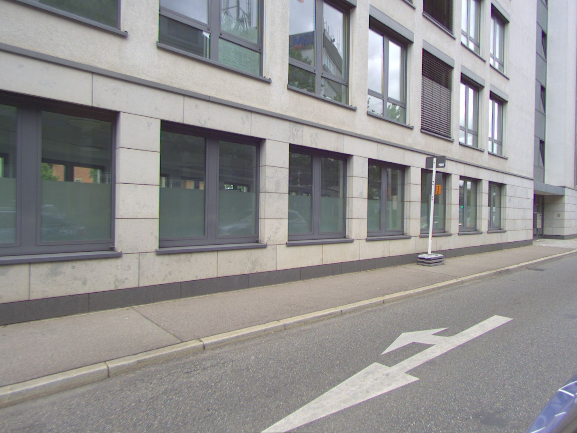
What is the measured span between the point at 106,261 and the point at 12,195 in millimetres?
1397

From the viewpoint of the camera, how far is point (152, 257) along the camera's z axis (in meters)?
5.49

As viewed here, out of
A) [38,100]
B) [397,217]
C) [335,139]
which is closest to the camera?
[38,100]

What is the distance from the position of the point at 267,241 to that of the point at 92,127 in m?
3.99

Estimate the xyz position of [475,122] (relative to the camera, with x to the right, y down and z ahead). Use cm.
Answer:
(744, -362, 1434)

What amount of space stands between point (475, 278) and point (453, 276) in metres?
0.65

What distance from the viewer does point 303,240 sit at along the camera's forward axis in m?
7.72

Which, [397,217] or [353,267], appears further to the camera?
[397,217]

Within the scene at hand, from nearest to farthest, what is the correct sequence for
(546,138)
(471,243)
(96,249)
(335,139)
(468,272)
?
(96,249) → (335,139) → (468,272) → (471,243) → (546,138)

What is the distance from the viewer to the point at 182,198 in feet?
19.8

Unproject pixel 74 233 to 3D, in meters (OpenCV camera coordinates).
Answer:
(-3.01, 0.23, 4.98)

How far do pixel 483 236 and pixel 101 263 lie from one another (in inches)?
536

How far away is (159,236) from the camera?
5744 mm

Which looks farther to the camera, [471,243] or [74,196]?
[471,243]

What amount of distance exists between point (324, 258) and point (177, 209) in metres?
3.53

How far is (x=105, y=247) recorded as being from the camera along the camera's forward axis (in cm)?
523

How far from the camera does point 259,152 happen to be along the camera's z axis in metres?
7.04

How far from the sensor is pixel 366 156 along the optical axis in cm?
904

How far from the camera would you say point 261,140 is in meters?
7.06

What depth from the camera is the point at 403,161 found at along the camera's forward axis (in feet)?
33.4

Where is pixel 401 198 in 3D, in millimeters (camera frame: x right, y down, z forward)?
(3401, -510, 10830)

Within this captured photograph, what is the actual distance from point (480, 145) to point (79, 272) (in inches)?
568

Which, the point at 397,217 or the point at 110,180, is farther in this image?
the point at 397,217
